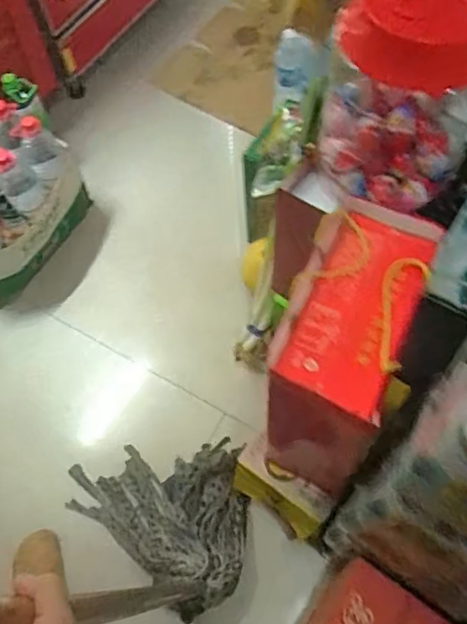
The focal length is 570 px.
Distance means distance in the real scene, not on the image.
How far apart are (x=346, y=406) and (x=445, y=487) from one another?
17.7 cm

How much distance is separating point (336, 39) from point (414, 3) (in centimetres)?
12.0

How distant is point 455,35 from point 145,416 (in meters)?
0.960

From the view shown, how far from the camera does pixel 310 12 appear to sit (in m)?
1.112

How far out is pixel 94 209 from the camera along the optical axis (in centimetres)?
147.7

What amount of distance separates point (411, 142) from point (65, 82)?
43.15 inches

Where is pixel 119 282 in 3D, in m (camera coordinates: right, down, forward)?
(-0.287, -0.073, 1.444)

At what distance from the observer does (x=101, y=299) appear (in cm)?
142.0

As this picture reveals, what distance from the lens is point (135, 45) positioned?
1673mm

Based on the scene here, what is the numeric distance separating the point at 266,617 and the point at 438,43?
105.0 cm

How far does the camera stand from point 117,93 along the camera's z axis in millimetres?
1653

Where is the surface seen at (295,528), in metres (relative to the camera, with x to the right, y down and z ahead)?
(0.108, 0.374, 0.981)

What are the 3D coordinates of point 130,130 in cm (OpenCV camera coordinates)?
(-29.4, -51.9, 165.6)

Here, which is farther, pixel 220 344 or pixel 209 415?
pixel 220 344

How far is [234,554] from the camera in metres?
1.052

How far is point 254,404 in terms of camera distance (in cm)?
138.4

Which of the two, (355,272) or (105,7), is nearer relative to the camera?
(355,272)

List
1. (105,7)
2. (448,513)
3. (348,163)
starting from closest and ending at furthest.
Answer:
(448,513)
(348,163)
(105,7)

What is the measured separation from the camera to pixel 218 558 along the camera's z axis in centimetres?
104.4

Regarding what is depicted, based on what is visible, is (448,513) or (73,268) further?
(73,268)

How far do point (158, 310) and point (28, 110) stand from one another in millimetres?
551

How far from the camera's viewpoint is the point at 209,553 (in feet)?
3.472

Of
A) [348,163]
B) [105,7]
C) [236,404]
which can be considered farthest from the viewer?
[105,7]
